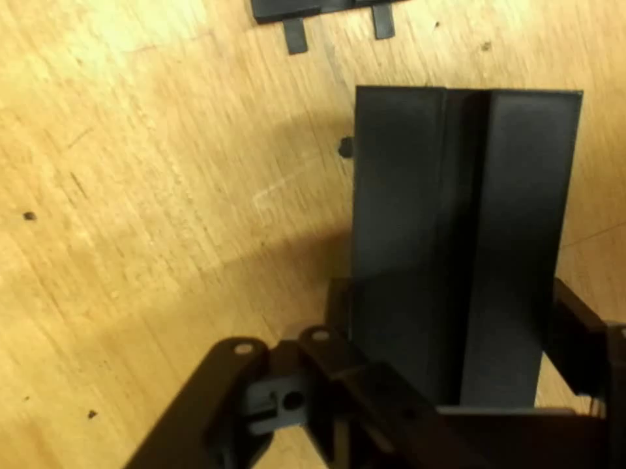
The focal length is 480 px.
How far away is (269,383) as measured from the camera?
0.112 metres

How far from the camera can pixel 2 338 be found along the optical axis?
21.9 cm

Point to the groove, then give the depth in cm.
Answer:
[465, 163], 14.0 cm

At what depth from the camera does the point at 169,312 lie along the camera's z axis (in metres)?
0.218

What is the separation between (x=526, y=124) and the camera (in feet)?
0.417

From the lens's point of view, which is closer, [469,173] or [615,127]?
[469,173]

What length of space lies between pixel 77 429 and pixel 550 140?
232mm

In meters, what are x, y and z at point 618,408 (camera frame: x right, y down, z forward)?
(0.056, 0.032, 0.083)

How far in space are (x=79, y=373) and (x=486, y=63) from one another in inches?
8.76

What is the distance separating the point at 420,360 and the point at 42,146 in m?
0.167

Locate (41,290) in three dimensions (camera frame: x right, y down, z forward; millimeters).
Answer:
(-114, 24, 214)

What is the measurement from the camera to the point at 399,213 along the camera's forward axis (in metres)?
0.140

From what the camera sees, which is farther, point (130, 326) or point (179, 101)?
point (130, 326)

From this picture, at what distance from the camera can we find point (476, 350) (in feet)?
0.484

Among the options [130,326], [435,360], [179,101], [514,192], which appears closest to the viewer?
[514,192]

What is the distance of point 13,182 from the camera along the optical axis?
0.668 ft

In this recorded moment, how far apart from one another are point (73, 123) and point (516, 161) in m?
0.167

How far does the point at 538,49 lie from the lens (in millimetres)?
192
